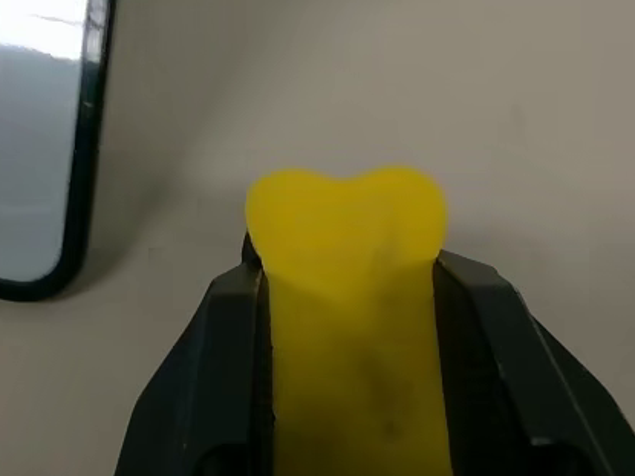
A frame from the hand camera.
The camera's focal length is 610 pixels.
The camera depth at the yellow eraser at pixel 343,239 is 0.095 m.
The estimated distance from the yellow eraser at pixel 343,239 to pixel 521,427 is 0.040 m.
The Euclidean distance from pixel 294,274 to pixel 132,446 measures 0.036 m.
The distance separating pixel 392,345 and pixel 94,81 is roughly 0.077 m.
The segment joining pixel 634,444 and pixel 294,365 has a length of 0.043 m.
